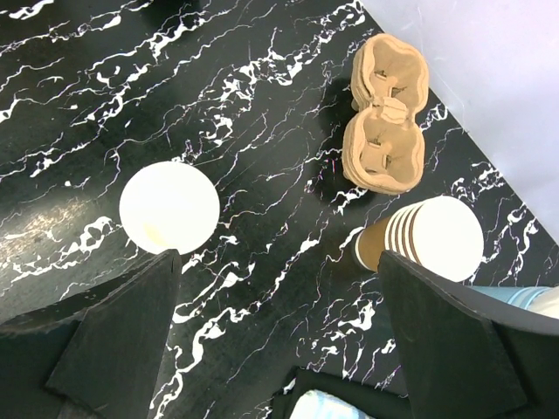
Operator: After a 36 mm push forward along its pointing axis, is the end effector still shy of the light blue cup near column 515, row 296?
Robot: Yes.
Operator: Is the light blue cup near column 515, row 296 leftward or rightward of the gripper?
Robot: Right.
